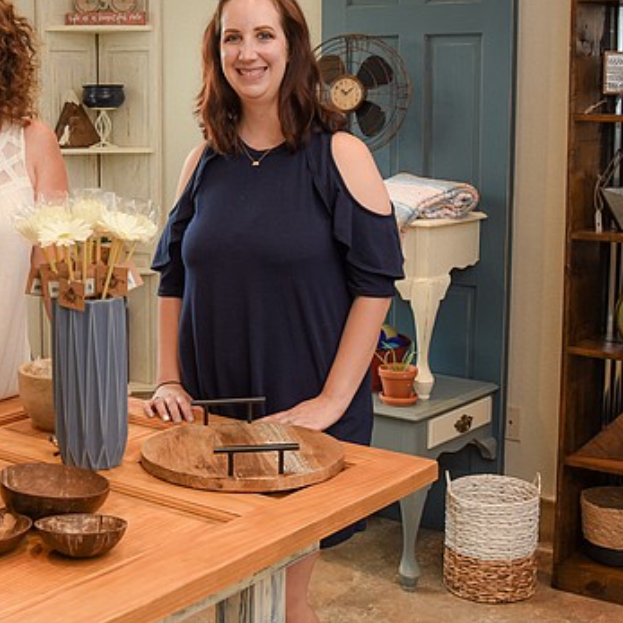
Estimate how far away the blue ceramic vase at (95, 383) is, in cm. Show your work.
Opposite edges: (90, 299), (96, 471)
Actual size ≈ 27.8 cm
Apparent size = √((96 - 90)² + (471 - 299)²) = 172 px
Focal length ≈ 1290 px
Distance = focal length · actual size / apparent size = 1290 · 27.8 / 172 = 208.5 cm
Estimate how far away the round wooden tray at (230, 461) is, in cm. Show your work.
Opposite edges: (139, 453), (345, 459)
Actual size ≈ 33.7 cm
Apparent size = √((345 - 139)² + (459 - 453)²) = 206 px
Distance = focal length · actual size / apparent size = 1290 · 33.7 / 206 = 211.0 cm
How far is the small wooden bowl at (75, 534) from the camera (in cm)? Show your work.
Opposite edges: (35, 529), (127, 527)
Actual size ≈ 12.3 cm
Apparent size = √((127 - 35)² + (529 - 527)²) = 92 px
Distance = focal length · actual size / apparent size = 1290 · 12.3 / 92 = 172.5 cm
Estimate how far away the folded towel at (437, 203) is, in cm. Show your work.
Opposite edges: (391, 202), (478, 191)
Actual size ≈ 28.9 cm
Apparent size = √((478 - 391)² + (202 - 191)²) = 88 px
Distance = focal length · actual size / apparent size = 1290 · 28.9 / 88 = 423.6 cm
